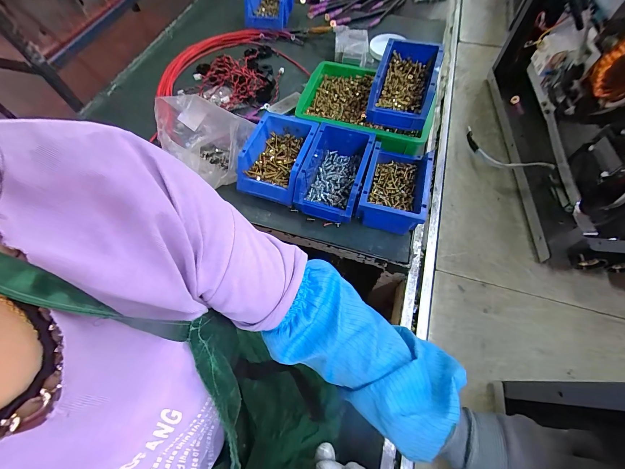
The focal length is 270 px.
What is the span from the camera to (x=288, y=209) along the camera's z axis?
490 mm

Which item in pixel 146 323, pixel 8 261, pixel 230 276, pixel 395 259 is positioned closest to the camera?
pixel 8 261

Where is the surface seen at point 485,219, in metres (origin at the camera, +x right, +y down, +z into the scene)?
(0.320, -0.028, 0.502)

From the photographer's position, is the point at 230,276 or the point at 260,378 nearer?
the point at 230,276

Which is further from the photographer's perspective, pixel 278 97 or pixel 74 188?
pixel 278 97

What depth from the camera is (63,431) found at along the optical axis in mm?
144

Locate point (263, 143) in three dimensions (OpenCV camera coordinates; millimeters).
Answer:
(-94, -174, 521)

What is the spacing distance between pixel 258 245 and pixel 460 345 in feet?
1.142

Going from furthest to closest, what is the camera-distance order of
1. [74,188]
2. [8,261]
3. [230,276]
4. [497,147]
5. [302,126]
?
1. [497,147]
2. [302,126]
3. [230,276]
4. [74,188]
5. [8,261]

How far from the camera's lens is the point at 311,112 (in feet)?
1.815

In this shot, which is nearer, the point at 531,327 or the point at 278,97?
the point at 531,327

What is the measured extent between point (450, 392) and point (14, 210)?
34.5 centimetres

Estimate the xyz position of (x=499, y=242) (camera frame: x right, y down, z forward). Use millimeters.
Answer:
(330, 15, 478)

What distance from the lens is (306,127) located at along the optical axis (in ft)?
1.642

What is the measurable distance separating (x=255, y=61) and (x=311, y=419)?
2.689 feet

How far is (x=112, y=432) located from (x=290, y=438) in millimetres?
371

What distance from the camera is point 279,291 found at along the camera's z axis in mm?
246

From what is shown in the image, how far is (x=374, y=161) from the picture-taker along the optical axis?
45.6 cm

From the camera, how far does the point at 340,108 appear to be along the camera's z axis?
56.2 cm

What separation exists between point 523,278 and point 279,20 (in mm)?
863

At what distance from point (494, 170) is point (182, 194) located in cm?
58.5

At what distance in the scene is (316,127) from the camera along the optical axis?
492mm

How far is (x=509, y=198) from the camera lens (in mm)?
521
